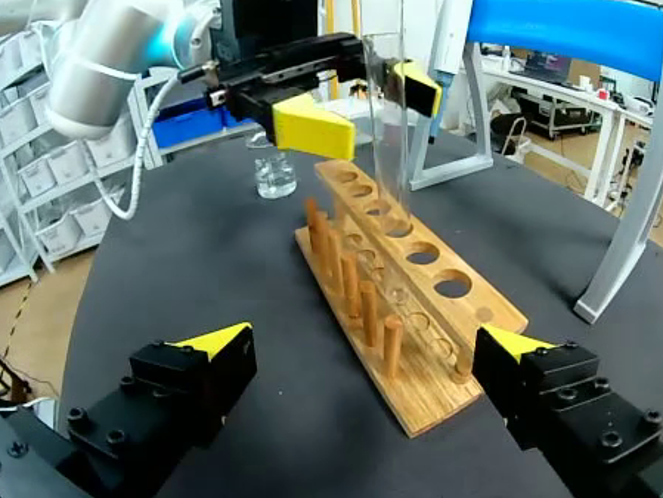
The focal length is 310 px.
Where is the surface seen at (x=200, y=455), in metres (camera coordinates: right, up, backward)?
(-0.096, -0.147, -0.170)

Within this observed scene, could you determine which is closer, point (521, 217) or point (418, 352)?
point (418, 352)

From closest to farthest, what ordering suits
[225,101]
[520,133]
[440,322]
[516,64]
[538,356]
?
[538,356] < [440,322] < [225,101] < [520,133] < [516,64]

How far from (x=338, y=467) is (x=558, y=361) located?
15.8 centimetres

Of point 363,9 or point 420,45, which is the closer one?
point 363,9

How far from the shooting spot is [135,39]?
20.7cm

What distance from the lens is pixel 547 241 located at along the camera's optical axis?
28.9cm

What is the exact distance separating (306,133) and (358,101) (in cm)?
51.7

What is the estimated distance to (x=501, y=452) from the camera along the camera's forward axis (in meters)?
0.145

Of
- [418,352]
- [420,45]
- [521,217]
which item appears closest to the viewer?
[418,352]

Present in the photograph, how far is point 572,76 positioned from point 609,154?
2.886ft

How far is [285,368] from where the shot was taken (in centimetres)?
22.7

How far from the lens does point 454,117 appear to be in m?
2.665

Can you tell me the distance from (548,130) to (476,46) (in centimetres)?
302.2

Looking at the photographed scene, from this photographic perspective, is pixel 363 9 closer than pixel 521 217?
No

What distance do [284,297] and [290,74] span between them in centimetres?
19.1

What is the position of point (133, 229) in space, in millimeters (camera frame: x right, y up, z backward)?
(-315, 22, -422)

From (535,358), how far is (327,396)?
6.62 inches

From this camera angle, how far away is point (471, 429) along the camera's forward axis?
165 mm

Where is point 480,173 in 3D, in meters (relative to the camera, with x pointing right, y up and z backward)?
(0.229, 0.114, -0.430)

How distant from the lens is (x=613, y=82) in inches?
90.67

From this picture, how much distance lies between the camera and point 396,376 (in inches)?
7.67

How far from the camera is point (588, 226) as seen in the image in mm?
293
